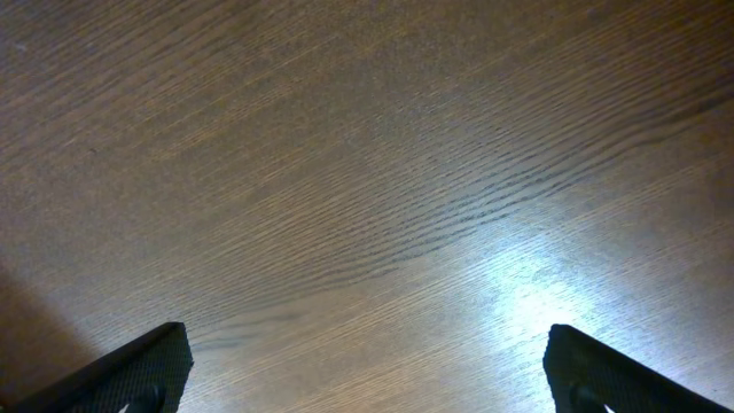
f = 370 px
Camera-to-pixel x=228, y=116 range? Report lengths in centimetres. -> ~22.1 centimetres
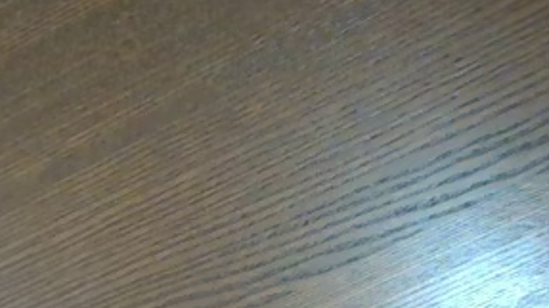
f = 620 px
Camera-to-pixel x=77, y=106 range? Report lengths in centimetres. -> ~22.6 centimetres
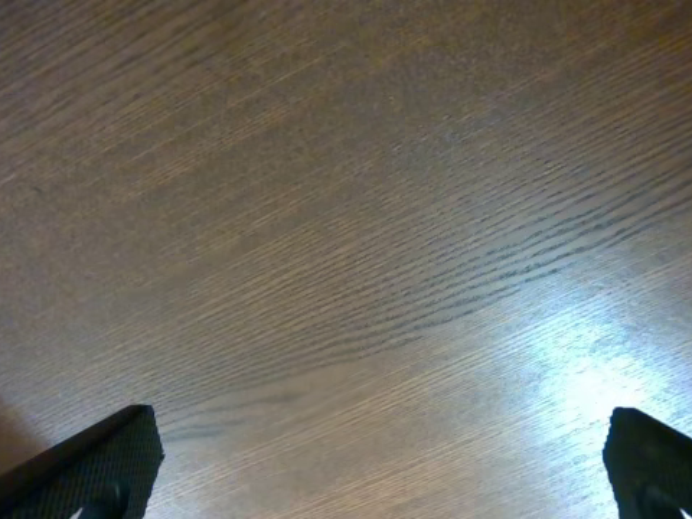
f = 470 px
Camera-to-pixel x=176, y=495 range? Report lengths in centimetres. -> ~29.1 centimetres
